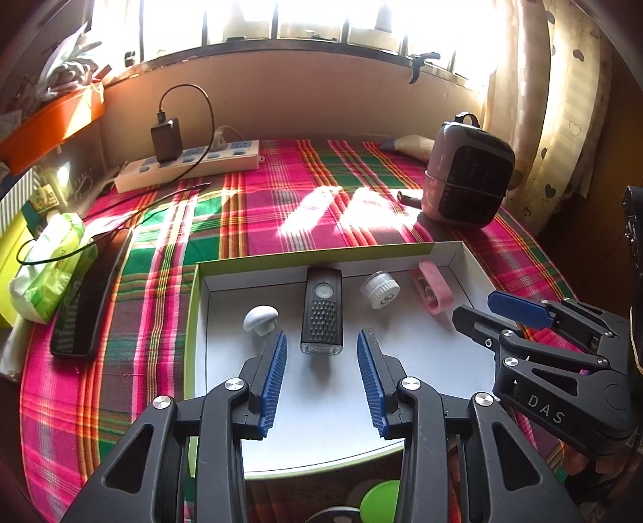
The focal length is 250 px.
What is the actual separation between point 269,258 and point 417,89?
52.2 centimetres

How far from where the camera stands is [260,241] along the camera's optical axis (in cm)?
23.8

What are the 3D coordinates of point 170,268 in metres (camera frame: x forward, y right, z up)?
(0.205, -0.144, 0.005)

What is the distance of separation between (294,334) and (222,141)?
336 mm

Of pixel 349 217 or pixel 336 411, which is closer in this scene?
pixel 336 411

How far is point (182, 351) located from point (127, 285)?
0.334 feet

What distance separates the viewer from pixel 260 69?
0.333 meters

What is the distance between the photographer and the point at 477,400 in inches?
2.51

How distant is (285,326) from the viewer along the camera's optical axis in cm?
18.0

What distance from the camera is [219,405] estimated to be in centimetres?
6.6

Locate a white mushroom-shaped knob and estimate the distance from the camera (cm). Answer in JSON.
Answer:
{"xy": [260, 319], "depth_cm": 15.7}

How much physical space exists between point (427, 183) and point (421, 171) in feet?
0.569

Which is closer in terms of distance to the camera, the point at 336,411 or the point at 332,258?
the point at 336,411

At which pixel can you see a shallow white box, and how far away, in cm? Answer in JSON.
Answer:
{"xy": [225, 278], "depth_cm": 18.5}

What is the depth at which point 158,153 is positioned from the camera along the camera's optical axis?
0.964 feet

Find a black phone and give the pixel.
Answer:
[91,296]

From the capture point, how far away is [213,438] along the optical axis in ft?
0.171

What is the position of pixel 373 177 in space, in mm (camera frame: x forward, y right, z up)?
(360, 81, 150)

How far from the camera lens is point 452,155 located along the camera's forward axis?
220mm

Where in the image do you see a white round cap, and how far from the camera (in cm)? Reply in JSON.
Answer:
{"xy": [379, 290], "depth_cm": 18.0}

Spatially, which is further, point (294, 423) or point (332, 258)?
point (332, 258)

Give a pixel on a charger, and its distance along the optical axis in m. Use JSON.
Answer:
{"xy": [166, 140], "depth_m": 0.284}

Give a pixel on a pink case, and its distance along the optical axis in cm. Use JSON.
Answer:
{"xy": [432, 292], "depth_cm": 20.0}
